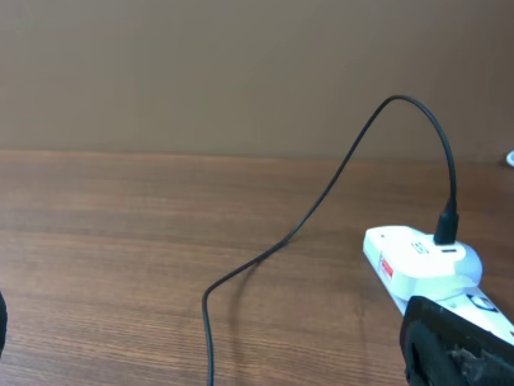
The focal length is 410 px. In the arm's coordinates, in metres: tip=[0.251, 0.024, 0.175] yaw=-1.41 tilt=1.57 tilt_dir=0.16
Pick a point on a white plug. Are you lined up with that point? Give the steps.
White plug: at (432, 258)
Spot straight below the gripper: below the image
Offset right in the image ~ 0.166 m
Offset up in the image ~ 0.181 m
Image right, in the arm's axes = (cos(yaw), sin(yaw)) = (cos(-1.41), sin(-1.41)) = (0.160, -0.987)
Image up, in the arm's axes = (-sin(yaw), cos(yaw)) = (0.987, 0.160)
Move = offset right * image right + offset up * image up = 0.166 * (0.160, -0.987) + 0.181 * (0.987, 0.160) = (0.205, -0.135) m
Target = tip + move = (0.251, 0.024) + (0.205, -0.135) = (0.456, -0.111) m
Length of the move = sqrt(0.205**2 + (-0.135)**2) = 0.245 m
Lined up (within 0.02 m)? 0.245 >= 0.02, so no
